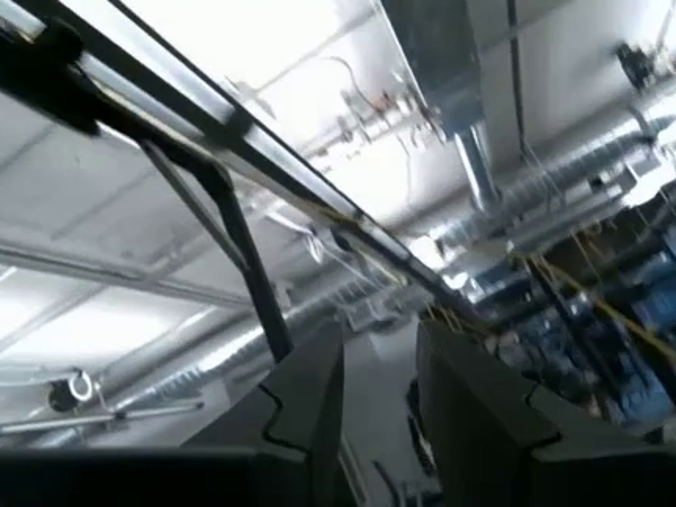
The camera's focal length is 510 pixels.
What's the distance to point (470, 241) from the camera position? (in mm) 5196
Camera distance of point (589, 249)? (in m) 5.997
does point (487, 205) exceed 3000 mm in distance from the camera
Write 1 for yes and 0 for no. 1
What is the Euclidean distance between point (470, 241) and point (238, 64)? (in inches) 131.1
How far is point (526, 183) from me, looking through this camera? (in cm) 476.6
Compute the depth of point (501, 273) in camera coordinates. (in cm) 578.7
